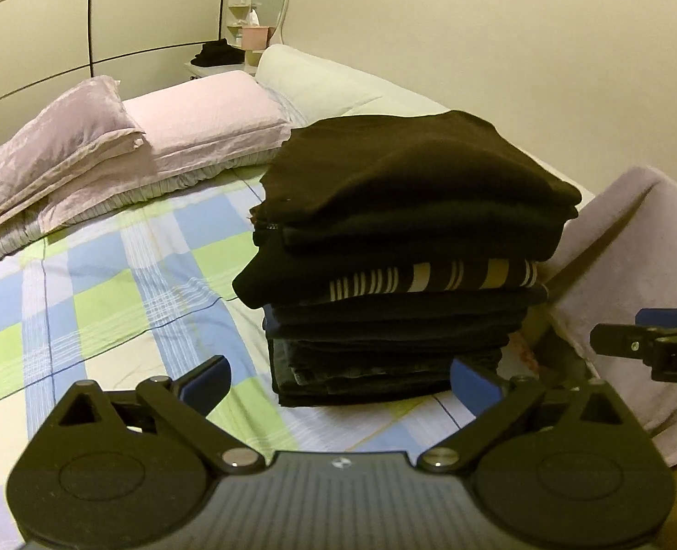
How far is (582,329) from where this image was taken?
476 mm

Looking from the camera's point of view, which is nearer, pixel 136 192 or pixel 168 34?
pixel 136 192

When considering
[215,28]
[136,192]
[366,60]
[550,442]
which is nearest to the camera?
[550,442]

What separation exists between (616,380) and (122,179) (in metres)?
1.11

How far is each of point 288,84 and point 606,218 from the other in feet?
3.46

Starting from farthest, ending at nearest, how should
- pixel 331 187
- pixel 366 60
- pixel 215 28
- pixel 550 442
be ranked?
pixel 215 28, pixel 366 60, pixel 331 187, pixel 550 442

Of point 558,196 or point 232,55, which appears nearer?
point 558,196

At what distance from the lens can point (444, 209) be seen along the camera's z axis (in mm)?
292

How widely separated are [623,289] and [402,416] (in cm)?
43.0

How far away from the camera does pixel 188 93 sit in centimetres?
87.6

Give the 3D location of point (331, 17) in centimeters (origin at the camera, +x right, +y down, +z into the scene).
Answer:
(-3.1, -100.1, 106.4)

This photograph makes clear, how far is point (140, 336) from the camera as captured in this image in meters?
0.54

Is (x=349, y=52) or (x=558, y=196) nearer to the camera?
(x=558, y=196)

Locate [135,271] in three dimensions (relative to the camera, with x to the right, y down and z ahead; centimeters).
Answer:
(-43.1, -0.9, 64.2)

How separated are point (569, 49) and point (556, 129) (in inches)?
8.90

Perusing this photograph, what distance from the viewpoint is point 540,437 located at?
5.9 cm

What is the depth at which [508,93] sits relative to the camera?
2.455 ft

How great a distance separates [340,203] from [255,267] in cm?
9.9

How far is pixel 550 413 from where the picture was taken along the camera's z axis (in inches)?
3.05

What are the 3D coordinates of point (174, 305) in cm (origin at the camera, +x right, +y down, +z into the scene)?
(-30.9, 5.5, 59.7)

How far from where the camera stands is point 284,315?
357 mm

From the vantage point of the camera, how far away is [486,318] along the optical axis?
0.41 metres

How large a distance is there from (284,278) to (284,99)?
0.97 m
